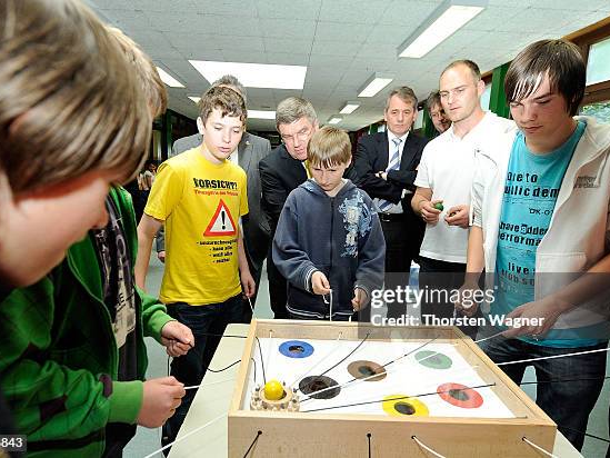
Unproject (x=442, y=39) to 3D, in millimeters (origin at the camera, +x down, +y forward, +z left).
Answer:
(-2200, 4563, -1598)

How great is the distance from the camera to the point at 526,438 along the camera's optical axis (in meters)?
0.72

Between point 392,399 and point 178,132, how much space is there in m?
14.0

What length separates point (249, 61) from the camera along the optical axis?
19.6ft

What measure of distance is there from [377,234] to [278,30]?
3.72m

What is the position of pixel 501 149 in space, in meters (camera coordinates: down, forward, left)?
(-0.28, 1.41, -0.70)

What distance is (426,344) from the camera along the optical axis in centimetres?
112

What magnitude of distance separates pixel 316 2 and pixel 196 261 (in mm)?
3149

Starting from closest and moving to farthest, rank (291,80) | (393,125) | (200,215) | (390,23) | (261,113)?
(200,215) → (393,125) → (390,23) → (291,80) → (261,113)

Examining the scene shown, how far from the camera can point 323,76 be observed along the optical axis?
22.8 feet

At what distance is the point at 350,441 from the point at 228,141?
4.15 ft

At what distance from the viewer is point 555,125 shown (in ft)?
3.91

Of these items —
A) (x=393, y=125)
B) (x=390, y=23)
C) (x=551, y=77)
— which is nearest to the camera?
(x=551, y=77)

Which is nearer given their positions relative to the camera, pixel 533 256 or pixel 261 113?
pixel 533 256

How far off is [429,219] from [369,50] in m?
3.97

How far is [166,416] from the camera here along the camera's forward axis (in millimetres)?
720

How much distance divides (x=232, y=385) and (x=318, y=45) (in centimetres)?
494

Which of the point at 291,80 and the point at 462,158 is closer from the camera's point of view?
the point at 462,158

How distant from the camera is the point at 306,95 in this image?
8.95m

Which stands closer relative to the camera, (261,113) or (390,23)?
(390,23)

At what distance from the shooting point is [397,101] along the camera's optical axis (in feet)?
8.45

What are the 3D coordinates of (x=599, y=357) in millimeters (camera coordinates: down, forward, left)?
(391, 1209, -898)

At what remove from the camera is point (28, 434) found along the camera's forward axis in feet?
1.80
